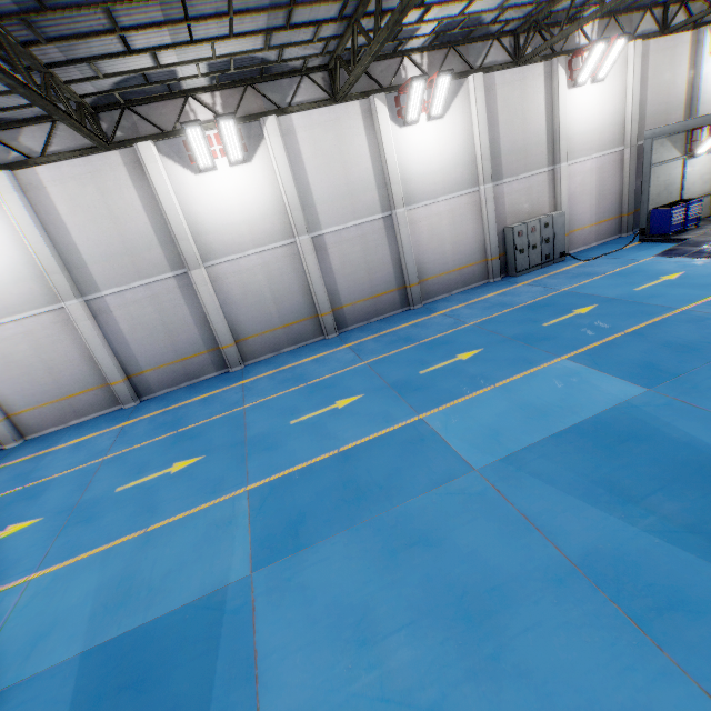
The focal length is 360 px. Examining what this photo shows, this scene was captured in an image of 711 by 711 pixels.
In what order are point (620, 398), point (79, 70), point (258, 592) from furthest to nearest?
1. point (79, 70)
2. point (620, 398)
3. point (258, 592)

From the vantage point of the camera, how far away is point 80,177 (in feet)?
35.9

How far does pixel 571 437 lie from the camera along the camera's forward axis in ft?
20.9

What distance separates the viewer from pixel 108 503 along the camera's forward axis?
26.2 ft

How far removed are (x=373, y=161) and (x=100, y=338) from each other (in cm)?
1167

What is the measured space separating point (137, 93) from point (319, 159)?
569 centimetres

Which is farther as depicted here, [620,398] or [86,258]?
[86,258]

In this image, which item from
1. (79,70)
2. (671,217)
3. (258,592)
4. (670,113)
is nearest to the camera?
(258,592)

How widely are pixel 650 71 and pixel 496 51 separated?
8099 mm

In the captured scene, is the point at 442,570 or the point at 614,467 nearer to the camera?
the point at 442,570

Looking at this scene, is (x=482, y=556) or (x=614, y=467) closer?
(x=482, y=556)

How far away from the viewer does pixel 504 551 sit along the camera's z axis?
4.78 m

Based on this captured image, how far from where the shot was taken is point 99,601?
18.5 ft

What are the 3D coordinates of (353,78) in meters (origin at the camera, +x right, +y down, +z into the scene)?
(-0.05, -8.27, 10.61)

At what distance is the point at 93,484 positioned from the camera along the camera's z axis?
29.1 feet

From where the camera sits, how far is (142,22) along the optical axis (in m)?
7.49

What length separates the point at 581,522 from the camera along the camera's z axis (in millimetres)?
4883

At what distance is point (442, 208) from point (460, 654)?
14603 mm

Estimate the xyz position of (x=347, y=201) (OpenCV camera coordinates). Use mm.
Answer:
(-318, -5863, 13547)

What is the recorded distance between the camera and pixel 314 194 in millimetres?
13133

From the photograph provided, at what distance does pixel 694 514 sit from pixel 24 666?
931 cm

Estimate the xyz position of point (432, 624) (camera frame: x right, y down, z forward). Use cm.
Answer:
(91, 318, 420)

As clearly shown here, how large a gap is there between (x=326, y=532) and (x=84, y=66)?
38.6 ft
